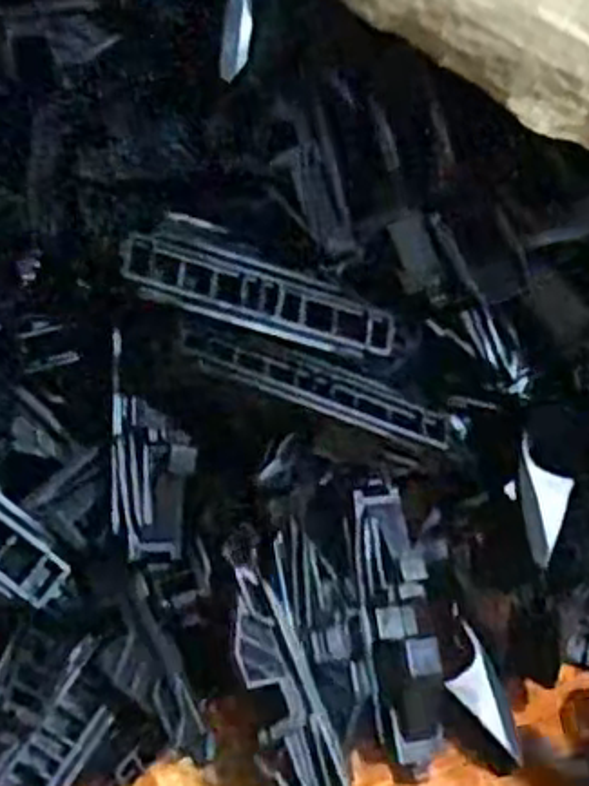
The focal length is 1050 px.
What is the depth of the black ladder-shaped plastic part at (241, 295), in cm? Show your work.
Endpoints: (122, 254), (392, 338)
True size ≈ 7.3 cm
Apparent size = √((392 − 122)² + (338 − 254)²) = 283 px
Distance = focal length × true size / apparent size = 1050 × 7.3 / 283 = 27.1 cm
